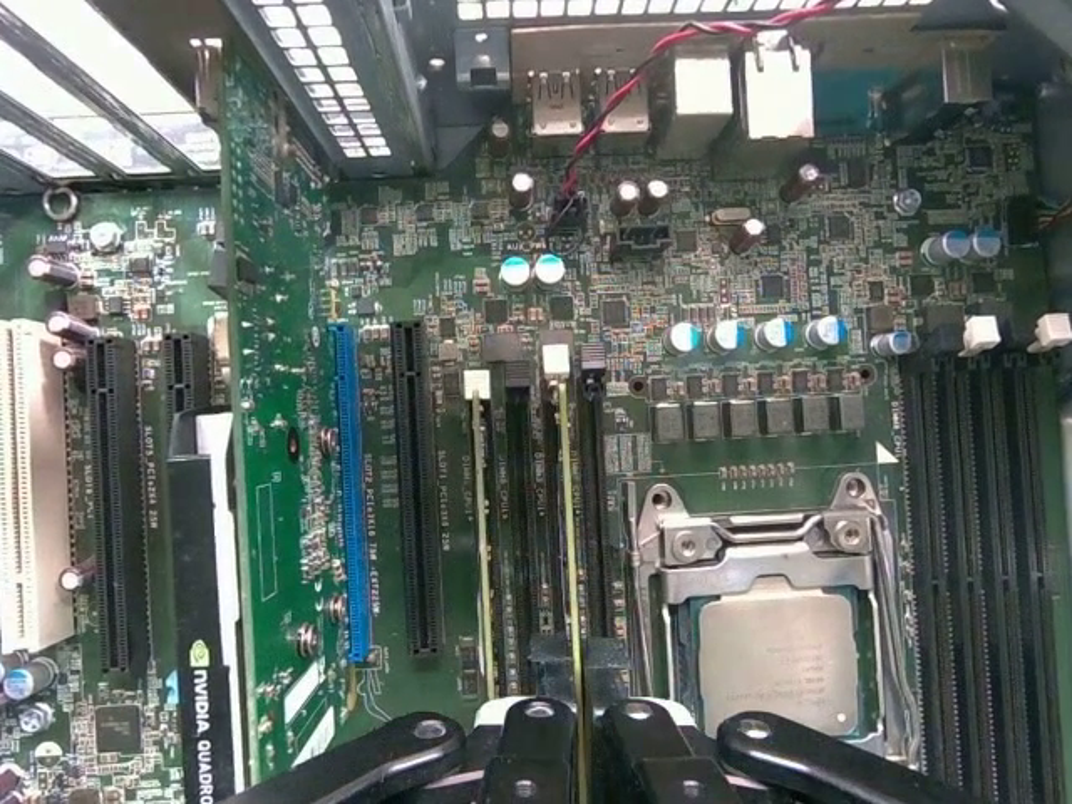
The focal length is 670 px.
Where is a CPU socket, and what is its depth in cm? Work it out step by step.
Location: (781, 652)
Edges: (638, 625), (882, 613)
Size in pixels = √((882 - 638)² + (625 - 613)²) = 244 px
Actual size ≈ 6.9 cm
Distance = focal length × actual size / size in pixels = 670 × 6.9 / 244 = 18.9 cm
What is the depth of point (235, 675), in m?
0.115
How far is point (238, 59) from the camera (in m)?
0.122
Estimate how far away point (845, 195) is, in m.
0.191
